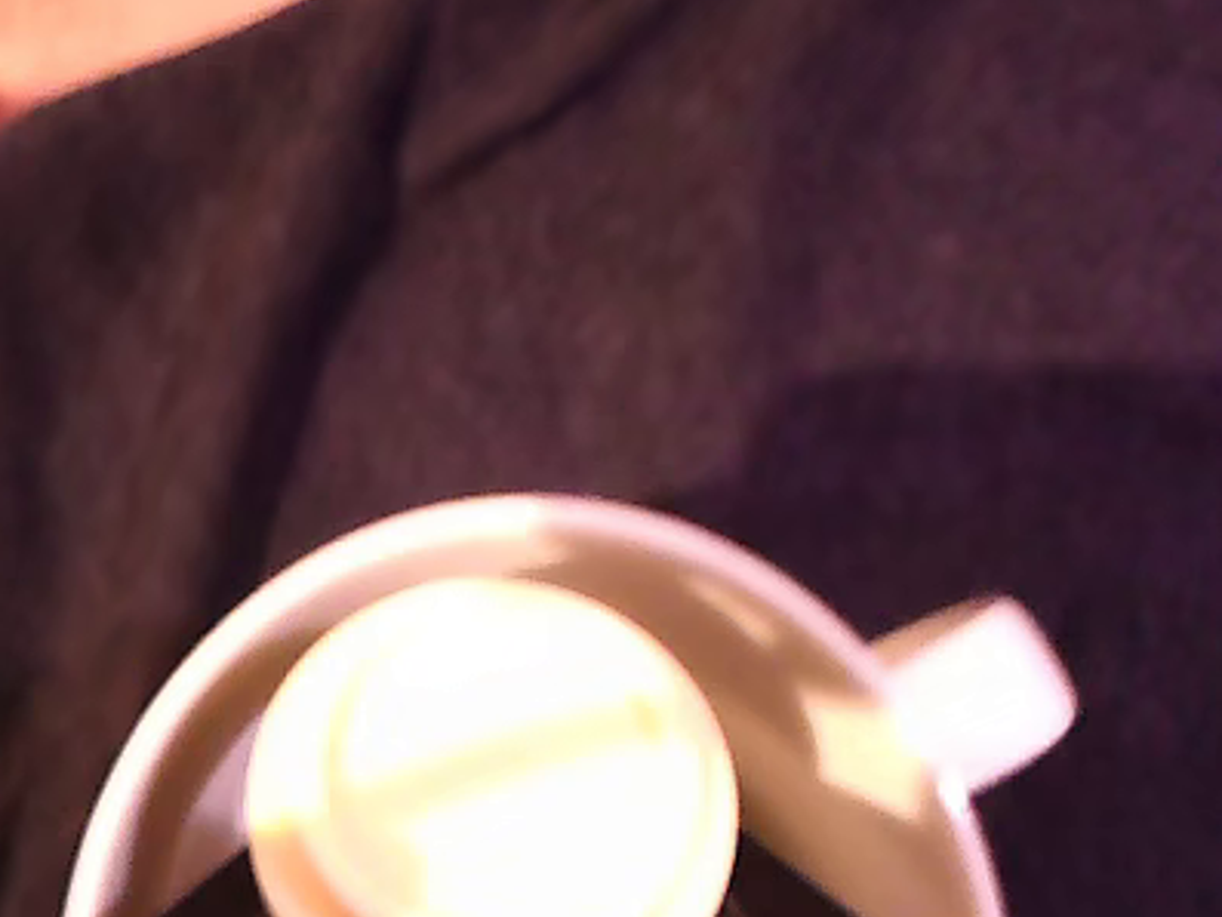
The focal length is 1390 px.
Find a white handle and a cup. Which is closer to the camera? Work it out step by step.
White handle: pixel (983, 681), depth ≈ 14.2 cm
Cup: pixel (146, 820), depth ≈ 12.1 cm
Comparison: 12.1 < 14.2
Closer: cup
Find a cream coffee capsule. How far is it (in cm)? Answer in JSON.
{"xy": [490, 789], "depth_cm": 9.5}
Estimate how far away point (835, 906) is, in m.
0.10
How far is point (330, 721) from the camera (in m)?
0.10
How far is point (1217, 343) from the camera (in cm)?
22.8
